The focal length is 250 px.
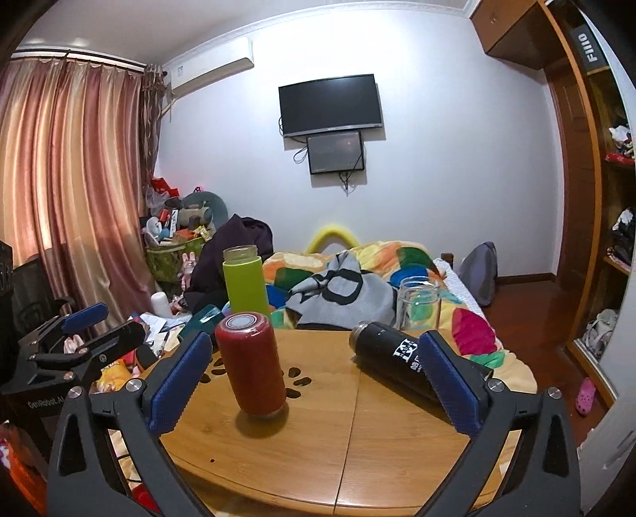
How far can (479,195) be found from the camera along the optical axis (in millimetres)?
1542

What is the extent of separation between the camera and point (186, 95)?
5.738 ft

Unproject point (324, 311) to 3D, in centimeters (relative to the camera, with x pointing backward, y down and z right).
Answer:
(-59.1, 11.6, 3.1)

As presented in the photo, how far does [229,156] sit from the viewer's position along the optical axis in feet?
6.134

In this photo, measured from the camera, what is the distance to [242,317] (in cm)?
24.6

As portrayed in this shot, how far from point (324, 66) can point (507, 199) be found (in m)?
1.802

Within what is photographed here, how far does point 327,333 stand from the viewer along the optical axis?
454 mm

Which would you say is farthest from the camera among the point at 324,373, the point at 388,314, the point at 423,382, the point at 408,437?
the point at 388,314

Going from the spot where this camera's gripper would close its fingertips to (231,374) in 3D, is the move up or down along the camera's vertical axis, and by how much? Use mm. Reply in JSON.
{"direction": "down", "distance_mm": 79}

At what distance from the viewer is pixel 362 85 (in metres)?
1.423

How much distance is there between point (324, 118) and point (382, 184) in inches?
25.80

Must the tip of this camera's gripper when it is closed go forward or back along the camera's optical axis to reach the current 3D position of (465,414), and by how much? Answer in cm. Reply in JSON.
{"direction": "back", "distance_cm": 6.7}

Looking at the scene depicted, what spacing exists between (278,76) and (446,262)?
1.853m

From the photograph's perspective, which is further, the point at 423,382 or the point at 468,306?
the point at 468,306

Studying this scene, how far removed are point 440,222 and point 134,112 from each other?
9.437 ft

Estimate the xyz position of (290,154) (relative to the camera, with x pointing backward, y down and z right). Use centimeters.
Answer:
(-177.4, -85.2, -16.8)

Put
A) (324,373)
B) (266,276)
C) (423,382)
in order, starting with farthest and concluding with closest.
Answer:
1. (266,276)
2. (324,373)
3. (423,382)

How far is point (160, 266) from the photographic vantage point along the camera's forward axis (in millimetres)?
1772

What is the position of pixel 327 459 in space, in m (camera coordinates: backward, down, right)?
(-0.191, 0.198, 0.016)

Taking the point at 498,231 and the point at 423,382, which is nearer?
the point at 423,382

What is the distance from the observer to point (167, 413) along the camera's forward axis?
0.064m

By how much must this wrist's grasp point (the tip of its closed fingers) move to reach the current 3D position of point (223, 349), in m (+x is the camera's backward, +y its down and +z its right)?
(-0.095, 0.049, -0.089)

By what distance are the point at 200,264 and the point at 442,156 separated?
1.769 meters

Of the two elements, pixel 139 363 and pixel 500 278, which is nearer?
pixel 139 363

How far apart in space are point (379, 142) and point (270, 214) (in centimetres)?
102.8

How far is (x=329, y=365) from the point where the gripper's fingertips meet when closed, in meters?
0.255

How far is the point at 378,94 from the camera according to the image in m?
1.470
